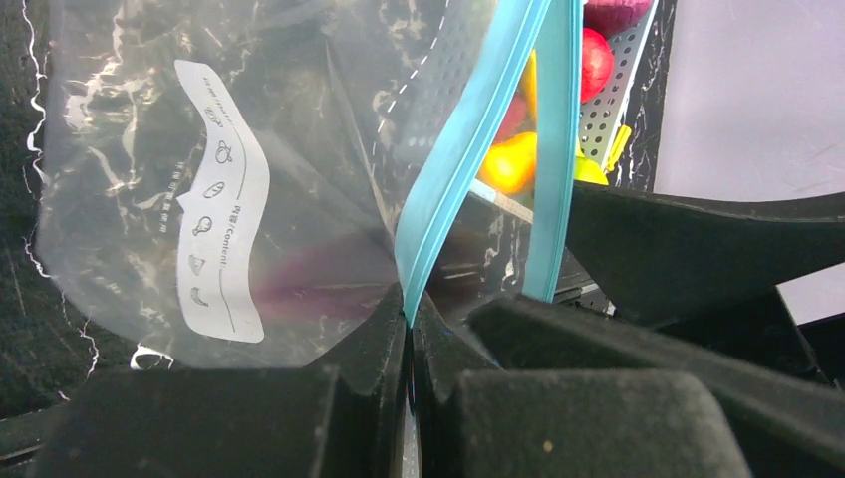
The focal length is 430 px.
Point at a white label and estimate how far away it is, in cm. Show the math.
Location: (224, 201)
Edges: (221, 81), (224, 339)
Size in pixels = √((224 - 221)² + (339 - 81)²) = 258 px
Physical size ≈ 18.9 cm
Depth = focal length × physical size / size in pixels = 430 × 18.9 / 258 = 31.5 cm
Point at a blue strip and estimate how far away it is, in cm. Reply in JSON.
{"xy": [438, 176], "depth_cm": 11.8}
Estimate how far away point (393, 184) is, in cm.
39.9
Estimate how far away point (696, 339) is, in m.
0.160
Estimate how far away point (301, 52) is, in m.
0.329
